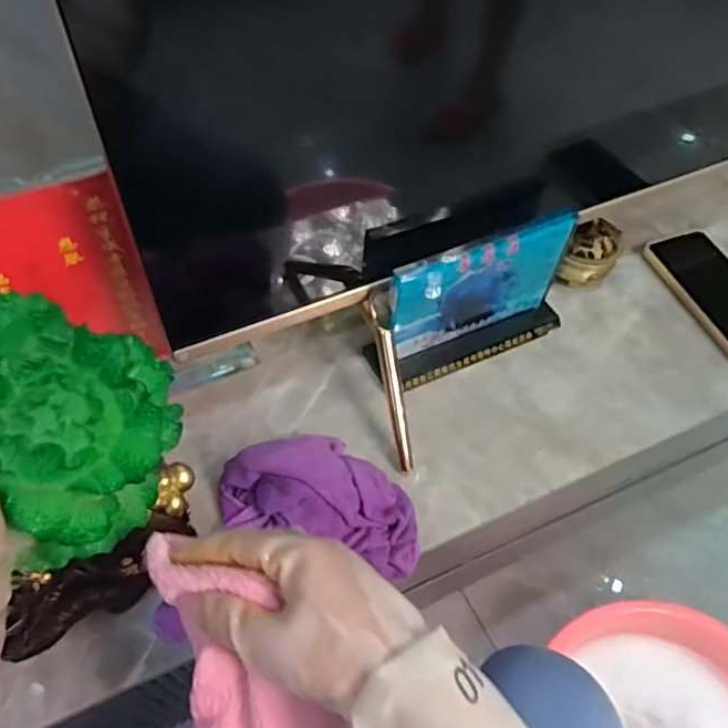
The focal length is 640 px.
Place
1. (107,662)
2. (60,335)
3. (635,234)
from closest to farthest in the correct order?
(60,335), (107,662), (635,234)

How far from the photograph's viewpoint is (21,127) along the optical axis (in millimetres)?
513

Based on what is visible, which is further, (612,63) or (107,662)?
(612,63)

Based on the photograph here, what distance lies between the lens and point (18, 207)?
42.9 centimetres

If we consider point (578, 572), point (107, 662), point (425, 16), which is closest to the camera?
point (107, 662)

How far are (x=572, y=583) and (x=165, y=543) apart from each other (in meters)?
0.727

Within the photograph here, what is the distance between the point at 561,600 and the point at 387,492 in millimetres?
500

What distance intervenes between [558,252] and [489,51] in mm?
1087

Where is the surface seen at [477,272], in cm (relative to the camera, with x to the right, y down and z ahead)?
(9.8, -7.8, 57.7)

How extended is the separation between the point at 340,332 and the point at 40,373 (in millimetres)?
340

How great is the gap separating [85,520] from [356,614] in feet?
0.538

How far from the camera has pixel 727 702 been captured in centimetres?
76.6

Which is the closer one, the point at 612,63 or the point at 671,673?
the point at 671,673

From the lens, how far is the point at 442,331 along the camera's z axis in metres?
0.627

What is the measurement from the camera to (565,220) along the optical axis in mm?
587

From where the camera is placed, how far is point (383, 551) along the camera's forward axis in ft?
1.680

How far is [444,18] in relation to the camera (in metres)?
1.620

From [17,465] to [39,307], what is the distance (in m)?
0.094

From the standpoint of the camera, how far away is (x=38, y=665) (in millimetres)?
454

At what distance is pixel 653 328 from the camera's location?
26.60 inches

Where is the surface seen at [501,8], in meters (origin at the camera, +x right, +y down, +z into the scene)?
(0.293, -0.761, 1.463)

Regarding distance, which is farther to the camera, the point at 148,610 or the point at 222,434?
the point at 222,434

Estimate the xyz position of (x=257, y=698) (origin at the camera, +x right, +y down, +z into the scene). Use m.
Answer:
(-0.054, 0.169, 0.310)
